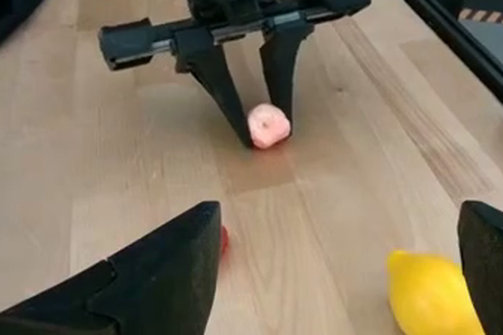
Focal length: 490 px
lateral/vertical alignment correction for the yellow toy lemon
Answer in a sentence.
That's 5.5cm right and 9.1cm down.

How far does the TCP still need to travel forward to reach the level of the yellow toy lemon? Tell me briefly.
Roughly 9.1cm.

